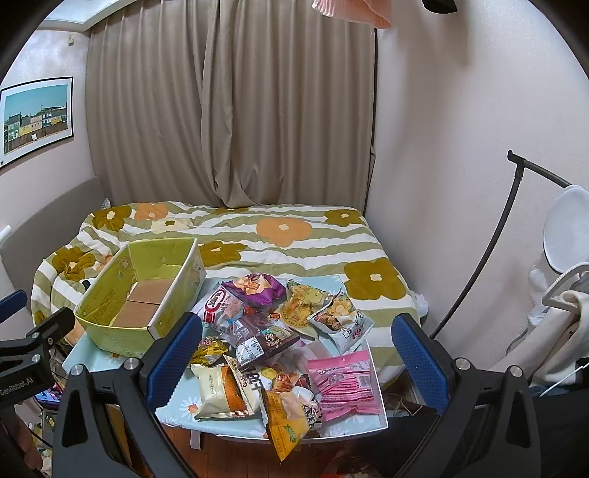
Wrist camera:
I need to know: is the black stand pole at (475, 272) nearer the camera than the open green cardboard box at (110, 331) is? no
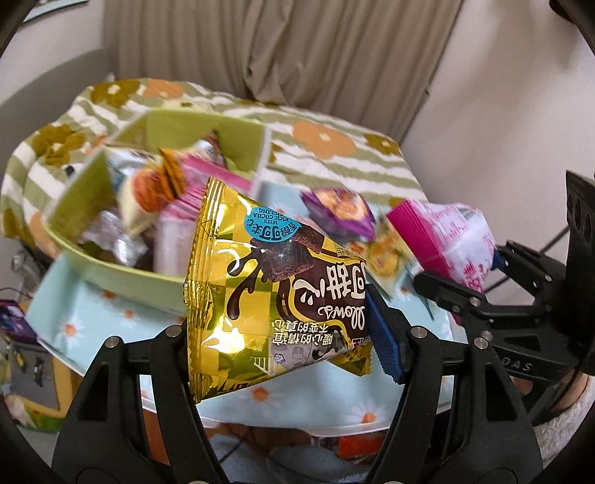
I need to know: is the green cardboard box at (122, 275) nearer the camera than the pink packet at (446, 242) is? no
